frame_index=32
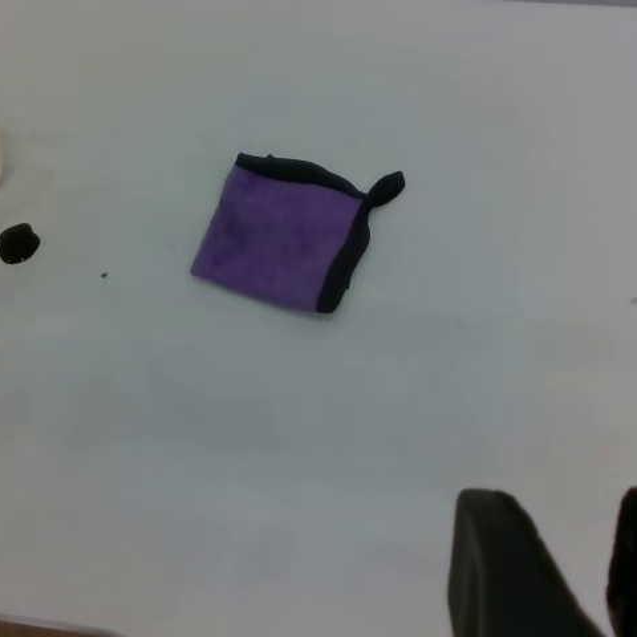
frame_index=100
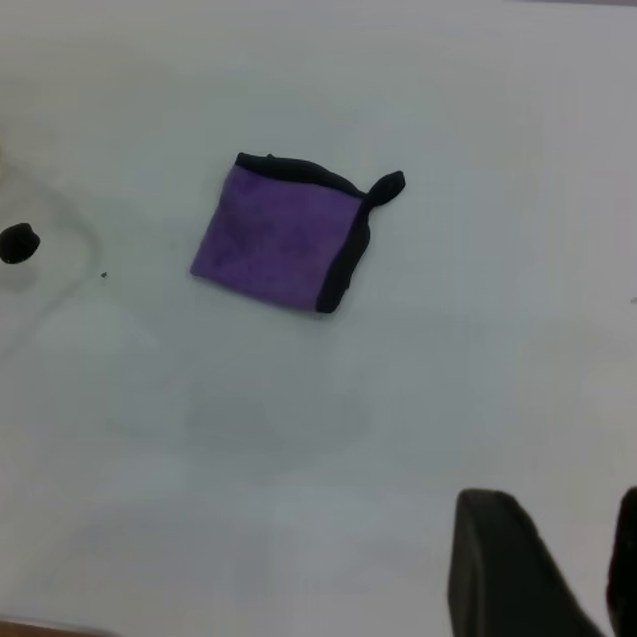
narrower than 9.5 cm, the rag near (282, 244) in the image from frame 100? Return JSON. {"result": false}
